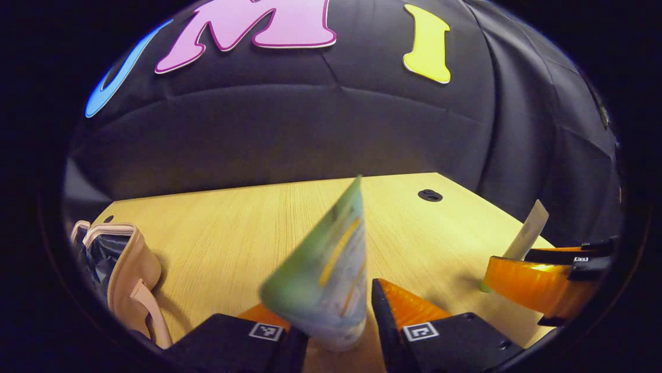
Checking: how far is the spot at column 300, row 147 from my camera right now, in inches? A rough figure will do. Looks like 15 in.
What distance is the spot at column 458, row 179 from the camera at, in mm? I'd estimate 514 mm.
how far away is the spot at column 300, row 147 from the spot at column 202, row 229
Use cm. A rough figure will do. Around 26 cm, point to point.
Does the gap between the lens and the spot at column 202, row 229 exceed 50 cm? Nope.
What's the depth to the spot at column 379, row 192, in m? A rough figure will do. Somewhere near 0.37 m.
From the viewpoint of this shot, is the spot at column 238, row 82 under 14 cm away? Nope.
